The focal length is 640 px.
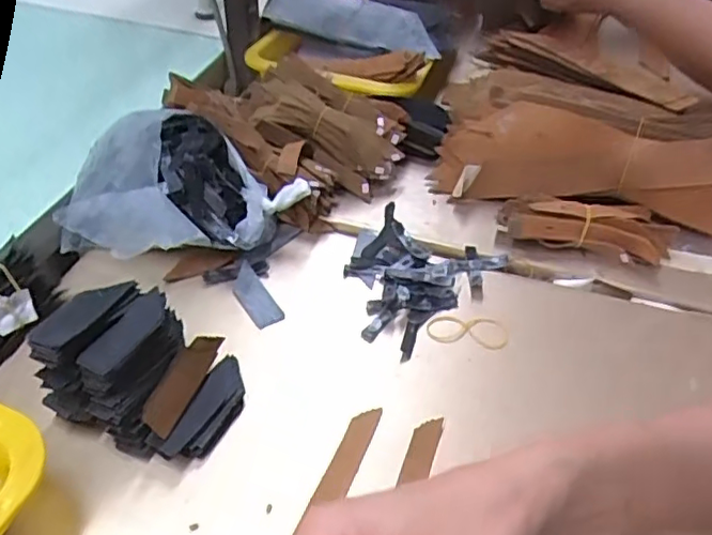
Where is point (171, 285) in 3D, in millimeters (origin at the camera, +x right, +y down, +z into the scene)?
(-142, 14, 493)

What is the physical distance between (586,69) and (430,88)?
179 millimetres

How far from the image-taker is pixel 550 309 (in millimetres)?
494

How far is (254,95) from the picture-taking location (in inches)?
23.33

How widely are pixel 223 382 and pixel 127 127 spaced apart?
23.5 centimetres

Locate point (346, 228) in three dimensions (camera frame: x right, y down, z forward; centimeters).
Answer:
(-0.8, -3.4, 55.3)

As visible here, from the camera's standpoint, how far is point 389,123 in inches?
23.28

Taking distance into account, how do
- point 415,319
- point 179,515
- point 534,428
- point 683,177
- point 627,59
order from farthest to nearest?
point 627,59, point 683,177, point 415,319, point 534,428, point 179,515

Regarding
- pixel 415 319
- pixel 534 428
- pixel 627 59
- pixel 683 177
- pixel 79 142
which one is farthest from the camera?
pixel 79 142

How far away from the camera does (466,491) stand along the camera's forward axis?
0.236m

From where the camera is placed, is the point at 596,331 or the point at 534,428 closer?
the point at 534,428

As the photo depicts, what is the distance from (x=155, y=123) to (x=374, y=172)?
19.2cm

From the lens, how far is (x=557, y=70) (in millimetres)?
738

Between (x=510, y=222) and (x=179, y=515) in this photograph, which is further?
(x=510, y=222)

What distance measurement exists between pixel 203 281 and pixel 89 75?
0.695 meters

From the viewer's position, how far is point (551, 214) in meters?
0.523

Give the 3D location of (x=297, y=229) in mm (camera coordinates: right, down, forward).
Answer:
(-50, -32, 546)

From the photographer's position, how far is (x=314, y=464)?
15.29 inches

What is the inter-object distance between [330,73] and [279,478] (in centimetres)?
43.7

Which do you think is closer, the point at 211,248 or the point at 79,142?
the point at 211,248

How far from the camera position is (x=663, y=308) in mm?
496

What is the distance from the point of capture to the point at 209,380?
413 mm

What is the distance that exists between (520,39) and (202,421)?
24.53 inches
